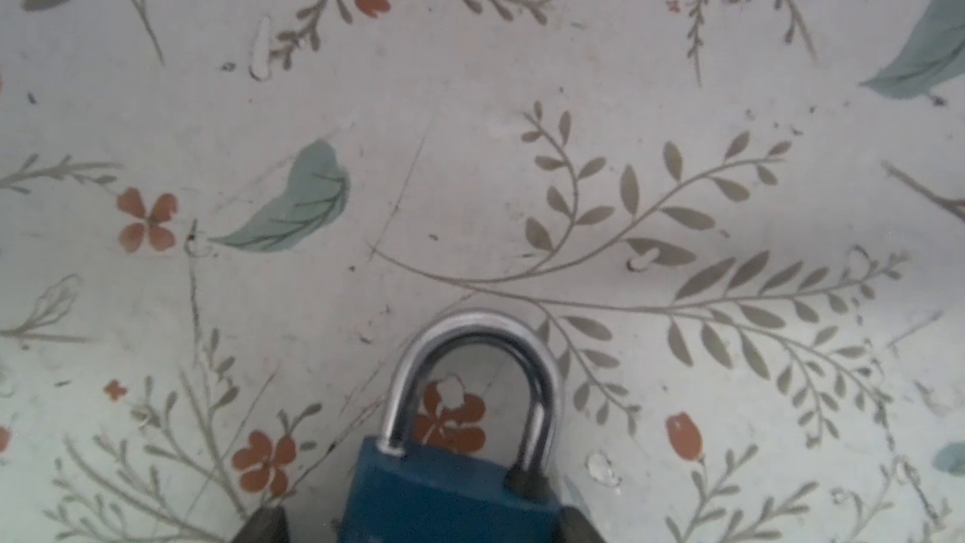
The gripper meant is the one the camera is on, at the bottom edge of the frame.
Quick one: lateral offset from the jaws to the silver shackle at (x=470, y=326)? Measure in cm. Roughly is fine. Say it as you would aloud.
Right one centimetre.
Need the vertical delta between the gripper's pointing axis and the silver shackle at (x=470, y=326) in tool coordinates. Measure in cm. Roughly is fine. Say it as you would aloud.
Up three centimetres.
Distance and direction, both horizontal and vertical, from the gripper's aim to the small blue steel-shackled padlock at (x=446, y=536)? Measure in cm. Roughly is fine. Say it as you would aloud.
Right one centimetre and up one centimetre.
